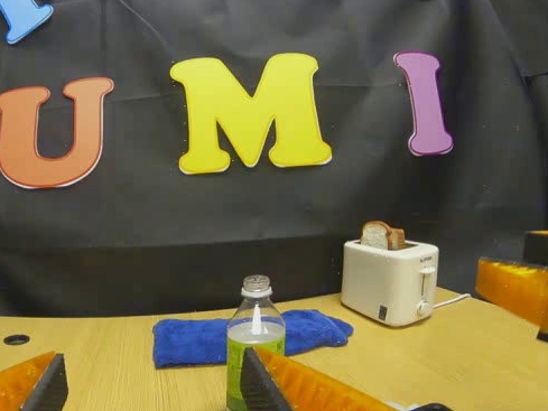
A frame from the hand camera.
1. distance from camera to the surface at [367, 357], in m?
Roughly 0.489 metres from the viewpoint.
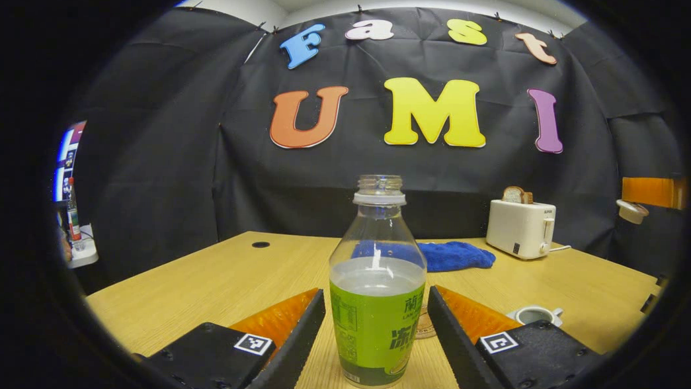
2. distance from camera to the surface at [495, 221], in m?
Roughly 0.472 metres from the viewpoint.
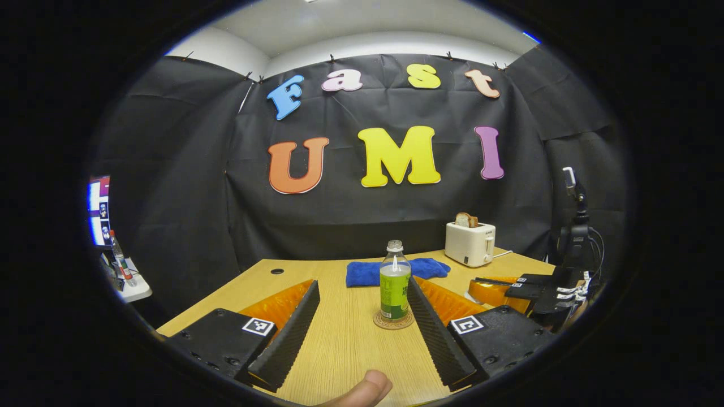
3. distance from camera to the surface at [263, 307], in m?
Roughly 0.087 metres from the viewpoint.
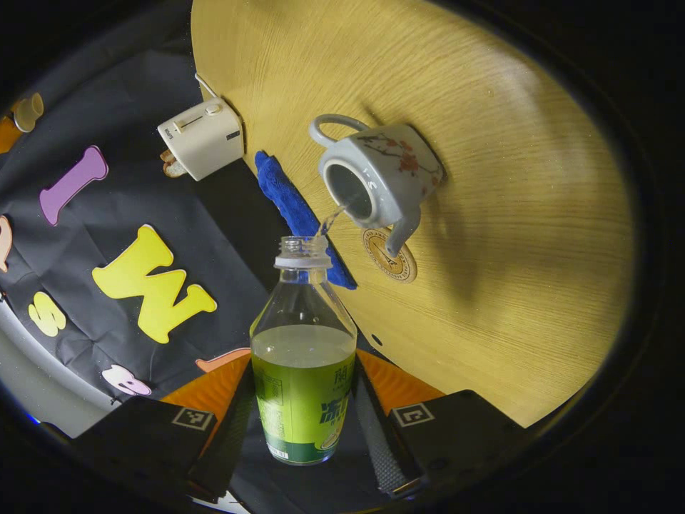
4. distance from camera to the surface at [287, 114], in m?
Roughly 0.215 metres from the viewpoint.
